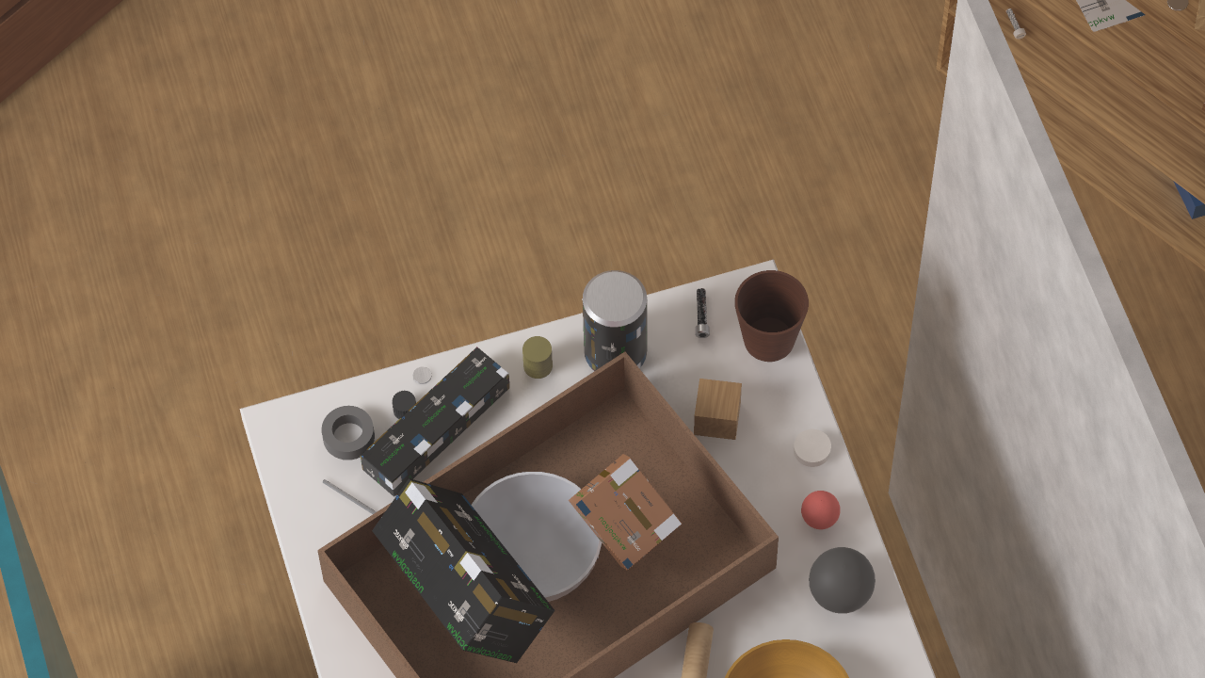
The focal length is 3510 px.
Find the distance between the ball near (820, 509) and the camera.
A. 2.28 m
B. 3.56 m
B
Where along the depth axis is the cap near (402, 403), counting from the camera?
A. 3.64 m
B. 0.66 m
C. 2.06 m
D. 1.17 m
A
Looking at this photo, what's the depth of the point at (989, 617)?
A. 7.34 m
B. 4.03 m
B
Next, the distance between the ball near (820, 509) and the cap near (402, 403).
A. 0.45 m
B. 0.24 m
A
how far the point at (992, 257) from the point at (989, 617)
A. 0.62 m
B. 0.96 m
A
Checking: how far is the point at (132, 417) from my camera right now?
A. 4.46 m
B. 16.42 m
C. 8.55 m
A
